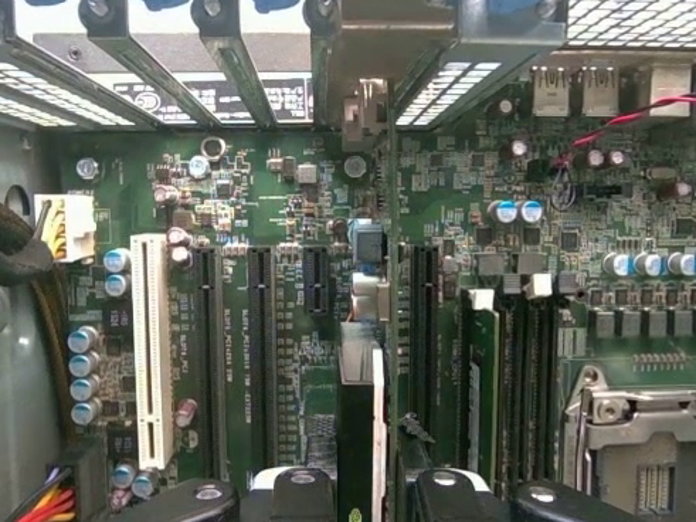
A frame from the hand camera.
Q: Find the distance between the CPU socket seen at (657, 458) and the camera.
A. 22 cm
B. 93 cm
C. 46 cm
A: A. 22 cm
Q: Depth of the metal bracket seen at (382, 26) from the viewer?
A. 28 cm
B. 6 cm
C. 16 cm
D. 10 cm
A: D. 10 cm
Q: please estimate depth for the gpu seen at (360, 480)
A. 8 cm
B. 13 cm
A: B. 13 cm
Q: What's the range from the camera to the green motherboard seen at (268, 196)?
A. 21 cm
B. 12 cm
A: A. 21 cm
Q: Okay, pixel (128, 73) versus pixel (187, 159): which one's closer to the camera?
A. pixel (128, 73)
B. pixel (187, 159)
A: A. pixel (128, 73)
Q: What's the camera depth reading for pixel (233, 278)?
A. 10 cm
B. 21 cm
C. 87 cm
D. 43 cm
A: B. 21 cm
